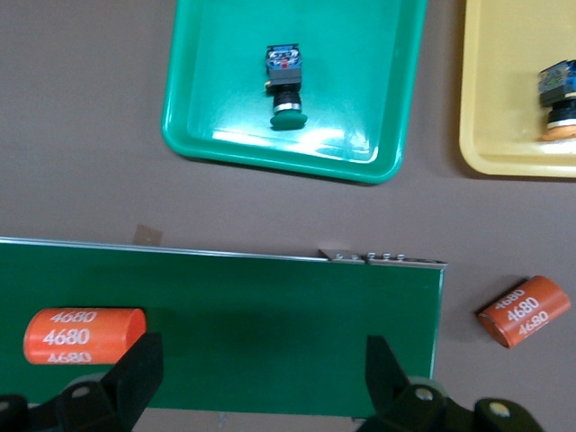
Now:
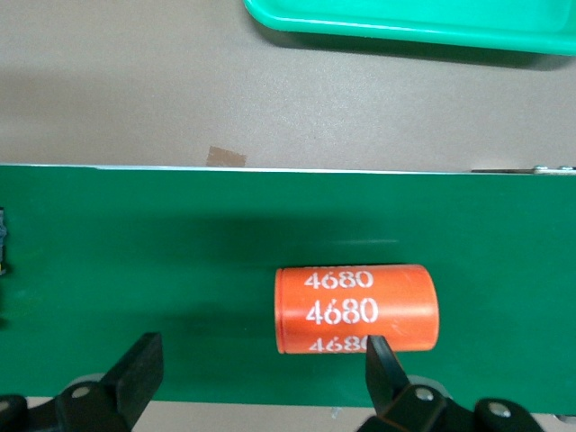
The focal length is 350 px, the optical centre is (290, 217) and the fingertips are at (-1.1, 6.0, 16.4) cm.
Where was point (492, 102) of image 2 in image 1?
[331, 204]
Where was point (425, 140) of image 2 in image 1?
[287, 227]
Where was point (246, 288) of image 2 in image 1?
[155, 323]
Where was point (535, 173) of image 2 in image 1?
[332, 260]
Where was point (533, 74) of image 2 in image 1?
[358, 188]
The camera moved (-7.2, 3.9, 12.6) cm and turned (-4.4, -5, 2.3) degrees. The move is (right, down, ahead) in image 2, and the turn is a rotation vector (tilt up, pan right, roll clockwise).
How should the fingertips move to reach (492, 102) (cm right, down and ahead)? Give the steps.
In image 1: (331, 204)
Lens distortion: small
With the camera's turn undone = (331, 204) rotated by (4.4, 5, -2.3) degrees = (362, 174)
Disparity in x = 362 − 492 = -130 px
Pixels from centre = 362 − 290 = 72 px
Depth = (focal length × move right − pixels from centre × move ahead) ÷ disparity = (350 × (-7.2) − 72 × 12.6) ÷ (-130) = (-2520 − 907.2) ÷ (-130) = -3427.2 ÷ (-130) = 26.4 cm
Right of the camera ≈ 15.5 cm
Down from the camera ≈ -8.8 cm
From the fingertips = (right, down, depth) − fingertips = (15.5, -8.8, 26.4) − (-1.1, 6.0, 16.4) = (16.6, -14.8, 10.0) cm
Between the fingers? no
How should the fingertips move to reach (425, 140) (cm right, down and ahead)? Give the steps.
In image 1: (287, 227)
Lens distortion: small
With the camera's turn undone = (287, 227) rotated by (4.4, 5, -2.3) degrees = (317, 200)
Disparity in x = 317 − 425 = -108 px
Pixels from centre = 317 − 290 = 27 px
Depth = (focal length × move right − pixels from centre × move ahead) ÷ disparity = (350 × (-7.2) − 27 × 12.6) ÷ (-108) = (-2520 − 340.2) ÷ (-108) = -2860.2 ÷ (-108) = 26.5 cm
Right of the camera = (x − centre x) × depth ÷ focal length = (425 − 290) × 26.5 ÷ 350 = 10.2 cm
Down from the camera = (y − centre y) × depth ÷ focal length = (140 − 217) × 26.5 ÷ 350 = -5.8 cm
From the fingertips = (right, down, depth) − fingertips = (10.2, -5.8, 26.5) − (-1.1, 6.0, 16.4) = (11.3, -11.8, 10.1) cm
Between the fingers? no
